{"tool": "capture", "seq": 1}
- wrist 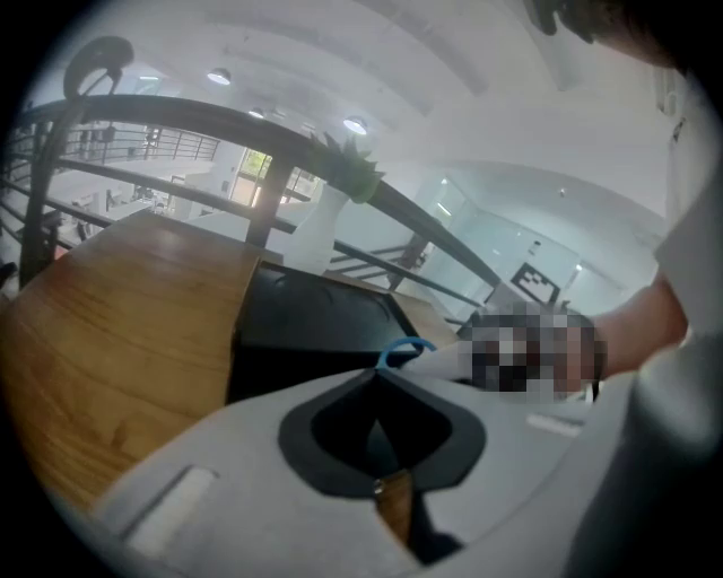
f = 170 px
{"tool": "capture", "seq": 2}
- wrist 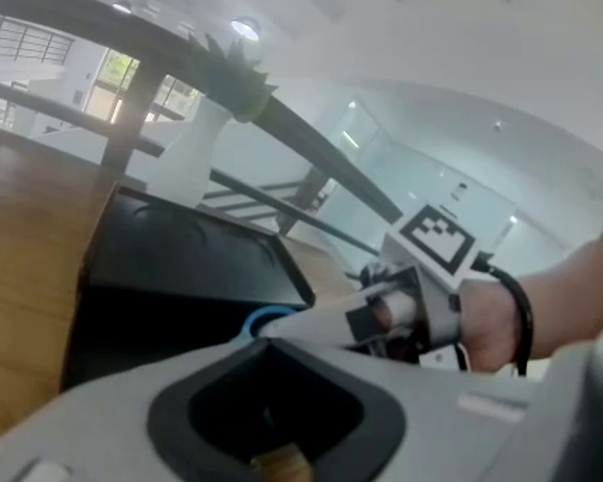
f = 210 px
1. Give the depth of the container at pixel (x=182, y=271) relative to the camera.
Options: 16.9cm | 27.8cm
16.9cm
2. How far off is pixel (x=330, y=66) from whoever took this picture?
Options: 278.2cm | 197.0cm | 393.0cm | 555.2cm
278.2cm
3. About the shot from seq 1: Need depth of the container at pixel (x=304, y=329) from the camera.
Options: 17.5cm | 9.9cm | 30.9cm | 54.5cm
17.5cm
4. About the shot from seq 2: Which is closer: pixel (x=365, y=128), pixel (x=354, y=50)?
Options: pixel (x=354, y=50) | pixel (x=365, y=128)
pixel (x=354, y=50)
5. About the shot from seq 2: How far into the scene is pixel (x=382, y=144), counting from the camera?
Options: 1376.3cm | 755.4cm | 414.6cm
414.6cm
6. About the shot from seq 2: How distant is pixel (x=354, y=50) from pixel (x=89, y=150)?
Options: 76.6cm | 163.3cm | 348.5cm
348.5cm
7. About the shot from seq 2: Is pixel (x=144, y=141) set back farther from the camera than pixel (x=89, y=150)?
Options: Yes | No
No
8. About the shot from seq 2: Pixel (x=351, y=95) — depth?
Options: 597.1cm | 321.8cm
321.8cm
